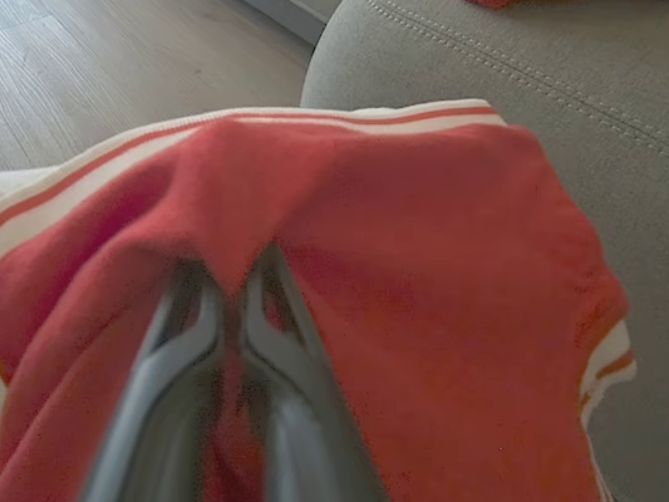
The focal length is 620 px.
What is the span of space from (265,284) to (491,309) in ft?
0.19

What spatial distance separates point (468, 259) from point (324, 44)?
412 millimetres

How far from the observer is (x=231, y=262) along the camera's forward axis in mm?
95

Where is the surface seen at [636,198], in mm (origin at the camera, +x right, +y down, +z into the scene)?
(164, -30, 357)

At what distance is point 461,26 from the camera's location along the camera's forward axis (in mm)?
419

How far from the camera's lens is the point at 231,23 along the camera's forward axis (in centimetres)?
107.7

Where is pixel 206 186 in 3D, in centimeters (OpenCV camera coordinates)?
(-2.1, -1.0, 9.8)

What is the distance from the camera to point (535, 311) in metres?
0.14

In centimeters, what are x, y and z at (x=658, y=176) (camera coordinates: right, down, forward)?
(17.2, -4.1, 35.0)

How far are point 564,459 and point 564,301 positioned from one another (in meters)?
0.03

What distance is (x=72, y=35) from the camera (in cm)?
102.9

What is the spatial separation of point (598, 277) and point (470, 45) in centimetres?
29.9

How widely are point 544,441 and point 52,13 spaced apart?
4.007 ft

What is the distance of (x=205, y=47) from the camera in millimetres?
1020

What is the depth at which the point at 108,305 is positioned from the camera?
3.70 inches

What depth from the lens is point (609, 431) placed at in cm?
42.9

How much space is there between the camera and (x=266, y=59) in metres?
1.00

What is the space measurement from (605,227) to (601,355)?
0.23 m
